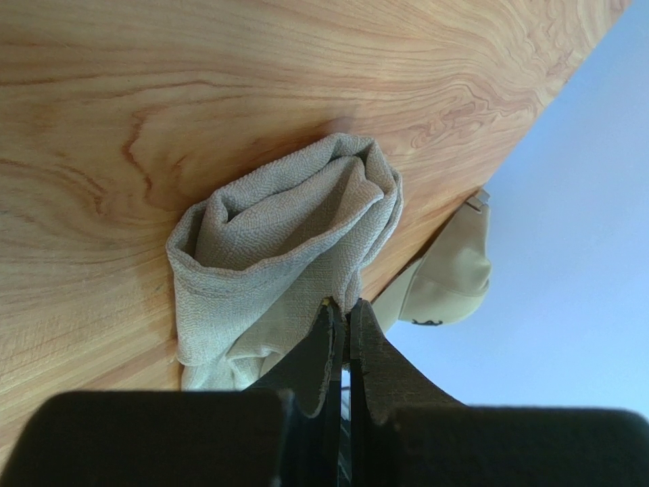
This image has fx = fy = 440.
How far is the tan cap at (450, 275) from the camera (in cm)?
60.3
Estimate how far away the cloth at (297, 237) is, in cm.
15.2
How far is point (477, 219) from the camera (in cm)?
57.2
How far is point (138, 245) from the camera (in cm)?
11.7
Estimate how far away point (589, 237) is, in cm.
62.6
